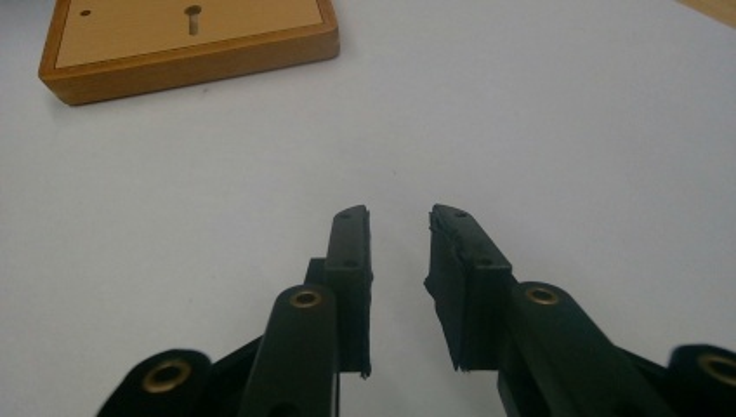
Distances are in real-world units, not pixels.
Question: Quick check: how far is the spot at pixel [408, 120] from the spot at pixel [223, 86]?
Answer: 116 millimeters

Question: The spot at pixel [144, 115] is how far from the camera?
Answer: 220 millimeters

Question: Could you work out the distance between the spot at pixel [497, 82] and the spot at pixel [49, 129]?
Answer: 267 millimeters

Question: I'm wondering how far the spot at pixel [518, 214] is from the spot at pixel [144, 115].
Answer: 216 millimeters

Question: Please tell me the depth of the spot at pixel [49, 129] as seen from the camera.
Answer: 216 millimeters

